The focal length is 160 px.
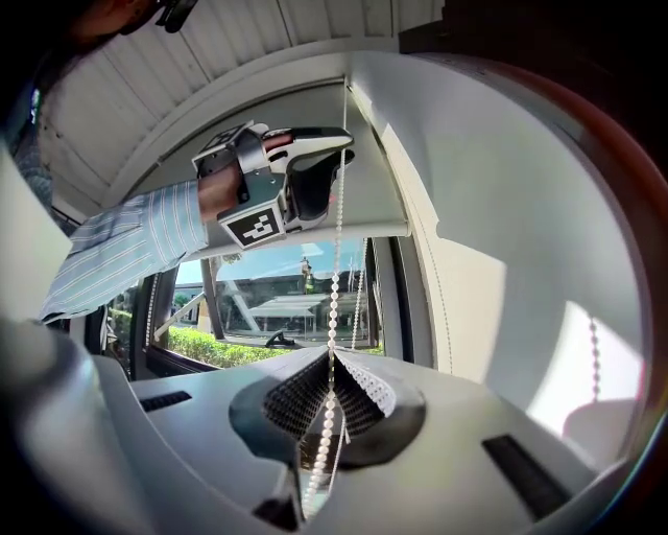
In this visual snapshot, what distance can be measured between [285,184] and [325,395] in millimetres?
178

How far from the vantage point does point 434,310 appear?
0.213 metres

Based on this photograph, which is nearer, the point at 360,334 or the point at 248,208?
the point at 248,208

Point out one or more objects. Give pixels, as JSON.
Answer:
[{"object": "white bead chain", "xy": [336, 252]}, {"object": "beads", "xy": [333, 342]}]

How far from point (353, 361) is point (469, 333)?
0.476 ft

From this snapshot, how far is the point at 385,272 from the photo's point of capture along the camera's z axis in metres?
0.295

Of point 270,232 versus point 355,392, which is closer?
point 355,392

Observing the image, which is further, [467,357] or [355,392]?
[467,357]

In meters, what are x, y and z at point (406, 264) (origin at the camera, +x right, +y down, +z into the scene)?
(0.132, -0.002, 0.270)

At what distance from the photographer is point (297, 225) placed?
7.38 inches

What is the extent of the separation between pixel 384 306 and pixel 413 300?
5.3cm

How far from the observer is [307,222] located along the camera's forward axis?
18.7 centimetres

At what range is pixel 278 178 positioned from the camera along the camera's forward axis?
0.440ft

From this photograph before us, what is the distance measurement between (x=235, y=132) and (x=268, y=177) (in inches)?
3.15

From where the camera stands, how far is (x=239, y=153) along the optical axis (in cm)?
12.1

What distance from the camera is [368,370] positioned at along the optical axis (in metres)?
0.071

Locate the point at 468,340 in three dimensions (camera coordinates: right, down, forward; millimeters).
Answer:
(148, 81, 133)

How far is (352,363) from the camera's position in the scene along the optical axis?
0.081 m
